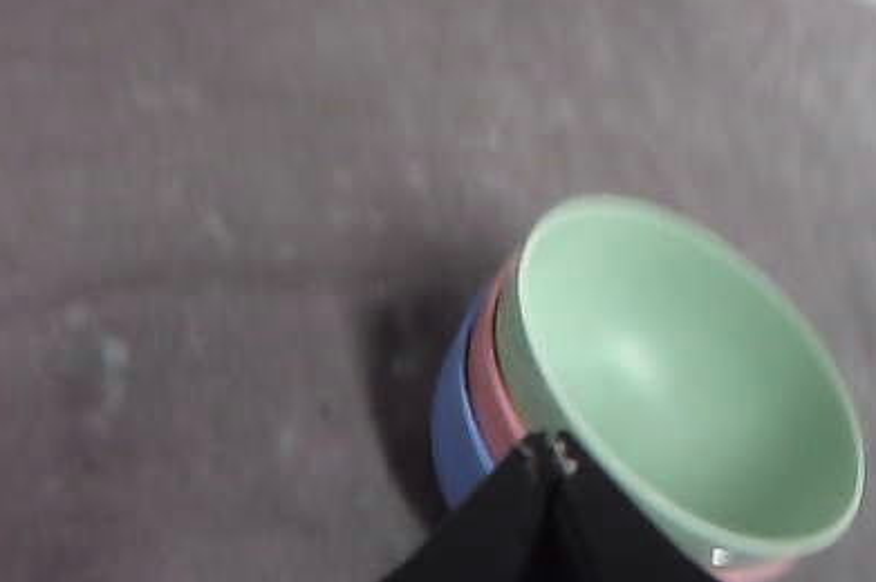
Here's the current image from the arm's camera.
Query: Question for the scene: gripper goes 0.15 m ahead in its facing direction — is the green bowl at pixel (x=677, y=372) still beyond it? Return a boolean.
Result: True
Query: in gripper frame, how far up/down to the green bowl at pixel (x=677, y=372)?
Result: 0.127 m down
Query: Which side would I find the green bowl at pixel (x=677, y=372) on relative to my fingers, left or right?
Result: Right
